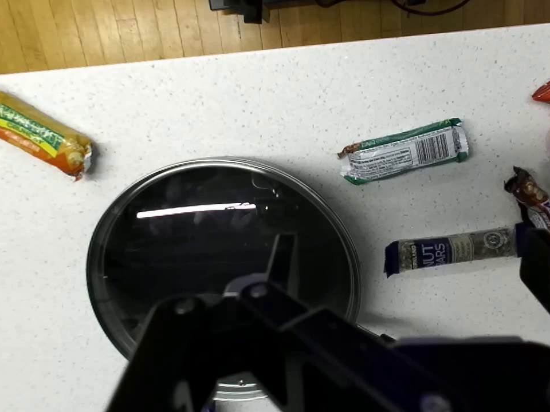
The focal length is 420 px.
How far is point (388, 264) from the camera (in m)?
0.477
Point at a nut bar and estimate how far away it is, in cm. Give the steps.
Position in the image: (451, 249)
Opposite edges: (385, 259), (516, 239)
Apparent size = sqrt((516 - 385)^2 + (259 - 239)^2) = 133 px
Physical size: about 14.7 cm
Distance = focal length * physical size / apparent size = 420 * 14.7 / 133 = 46.4 cm
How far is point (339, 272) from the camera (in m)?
0.482
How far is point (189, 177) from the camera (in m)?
0.444
